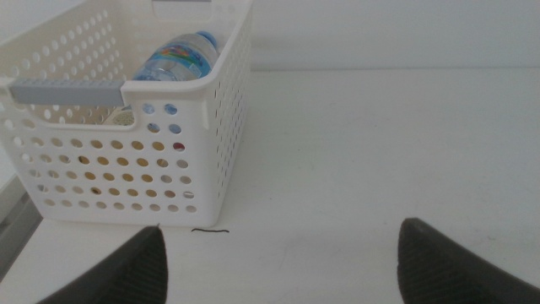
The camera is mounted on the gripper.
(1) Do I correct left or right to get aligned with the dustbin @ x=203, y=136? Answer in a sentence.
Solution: For alignment with the dustbin @ x=203, y=136, the direction of travel is left.
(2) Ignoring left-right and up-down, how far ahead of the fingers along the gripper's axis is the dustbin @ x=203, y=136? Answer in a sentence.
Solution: The fingertips would draw even with the dustbin @ x=203, y=136 after a forward move of 14.9 centimeters.
